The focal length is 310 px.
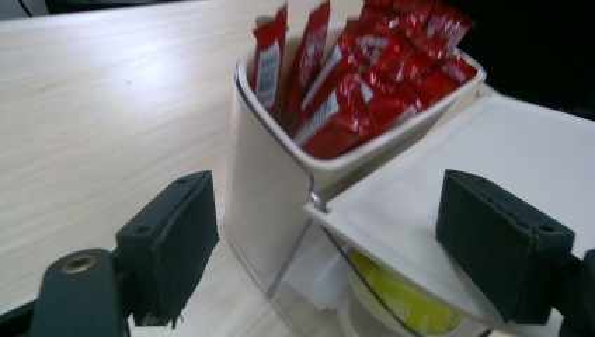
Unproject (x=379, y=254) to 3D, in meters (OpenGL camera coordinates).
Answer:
(0.024, -0.025, -0.089)

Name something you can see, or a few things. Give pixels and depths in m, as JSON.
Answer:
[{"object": "round yellow-green pack", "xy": [397, 298], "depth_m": 0.132}]

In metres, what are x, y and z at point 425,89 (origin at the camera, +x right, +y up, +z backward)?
(0.064, 0.040, -0.153)

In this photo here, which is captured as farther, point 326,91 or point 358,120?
point 326,91

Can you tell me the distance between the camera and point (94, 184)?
0.735 feet

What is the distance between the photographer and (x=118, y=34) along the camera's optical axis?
13.16 inches

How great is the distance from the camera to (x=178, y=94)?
302 mm

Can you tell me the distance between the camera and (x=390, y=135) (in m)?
0.130

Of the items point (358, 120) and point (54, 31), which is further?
point (54, 31)

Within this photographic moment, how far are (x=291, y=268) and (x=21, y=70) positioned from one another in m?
0.300

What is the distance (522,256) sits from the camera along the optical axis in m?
0.063

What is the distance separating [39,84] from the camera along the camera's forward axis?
26.6 centimetres

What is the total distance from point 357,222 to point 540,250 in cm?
5.8

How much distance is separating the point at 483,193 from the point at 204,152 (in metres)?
0.231

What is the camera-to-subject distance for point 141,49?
329 mm

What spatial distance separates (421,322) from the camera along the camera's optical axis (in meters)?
0.125

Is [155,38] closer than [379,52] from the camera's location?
No

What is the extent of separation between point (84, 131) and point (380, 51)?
23.8 centimetres
